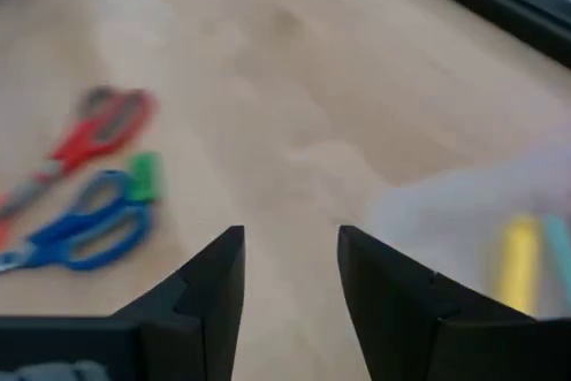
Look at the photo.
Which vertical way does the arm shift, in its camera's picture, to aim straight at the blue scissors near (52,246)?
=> down
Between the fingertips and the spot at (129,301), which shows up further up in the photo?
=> the fingertips
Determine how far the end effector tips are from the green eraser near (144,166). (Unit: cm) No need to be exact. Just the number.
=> 21
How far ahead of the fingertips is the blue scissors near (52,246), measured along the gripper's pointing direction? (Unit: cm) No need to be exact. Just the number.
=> 14
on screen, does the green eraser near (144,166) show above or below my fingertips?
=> above
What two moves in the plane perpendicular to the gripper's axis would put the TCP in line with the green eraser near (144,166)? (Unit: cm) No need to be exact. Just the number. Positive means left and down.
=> 10, 4
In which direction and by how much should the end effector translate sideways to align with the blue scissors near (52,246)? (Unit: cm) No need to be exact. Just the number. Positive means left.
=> 16
